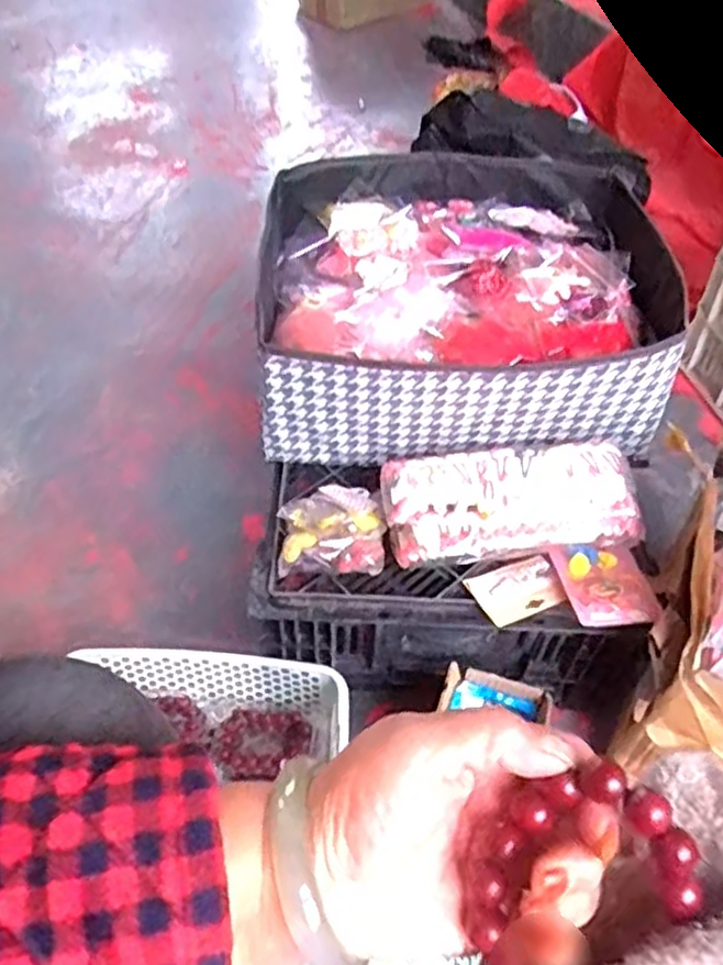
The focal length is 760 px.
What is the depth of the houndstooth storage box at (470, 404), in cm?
83.5
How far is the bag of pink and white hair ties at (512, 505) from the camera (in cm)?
72.0
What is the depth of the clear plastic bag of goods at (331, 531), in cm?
72.8
